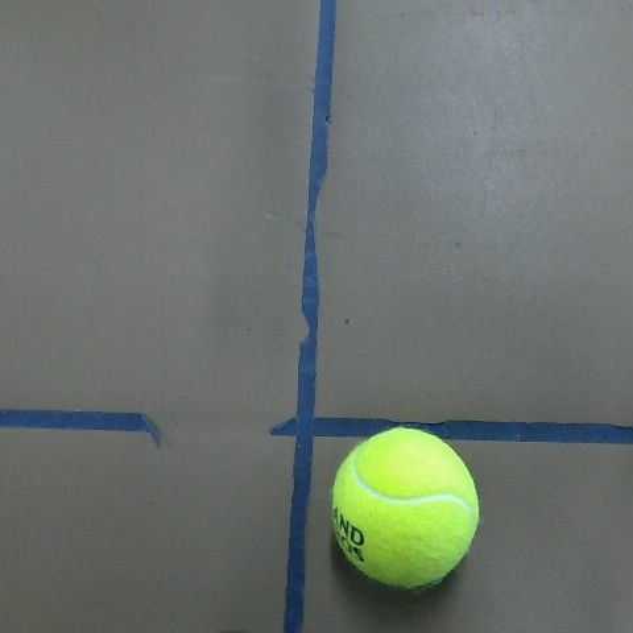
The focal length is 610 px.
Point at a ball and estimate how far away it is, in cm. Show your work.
Location: (402, 493)
Endpoints: (405, 427), (405, 587)
Apparent span = 587 - 427 = 160 px
True span ≈ 6.8 cm
Depth = focal length * true span / apparent span = 610 * 6.8 / 160 = 25.9 cm
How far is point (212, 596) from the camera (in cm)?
31.8
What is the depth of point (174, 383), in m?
0.339
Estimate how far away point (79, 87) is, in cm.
37.5
